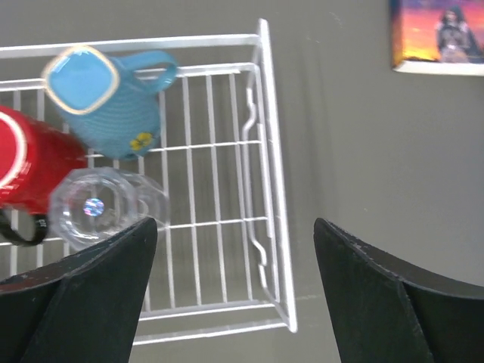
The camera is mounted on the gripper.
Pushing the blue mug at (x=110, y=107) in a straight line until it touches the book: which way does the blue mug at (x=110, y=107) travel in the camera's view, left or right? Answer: right
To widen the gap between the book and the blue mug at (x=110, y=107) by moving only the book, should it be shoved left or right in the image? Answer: right
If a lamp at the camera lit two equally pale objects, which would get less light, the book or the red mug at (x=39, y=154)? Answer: the book
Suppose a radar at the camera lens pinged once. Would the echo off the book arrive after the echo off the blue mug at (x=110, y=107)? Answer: yes
